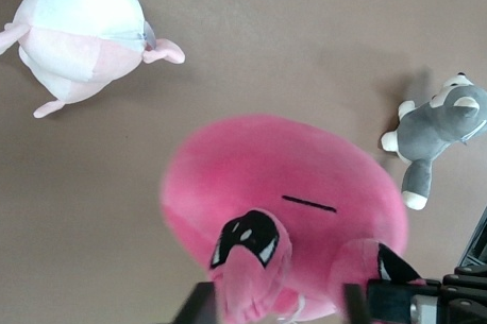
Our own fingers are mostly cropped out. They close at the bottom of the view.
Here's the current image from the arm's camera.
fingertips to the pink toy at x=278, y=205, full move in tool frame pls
left by 0.3 in / up by 1.1 in / forward by 4.1 in

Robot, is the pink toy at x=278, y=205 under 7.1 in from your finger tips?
yes

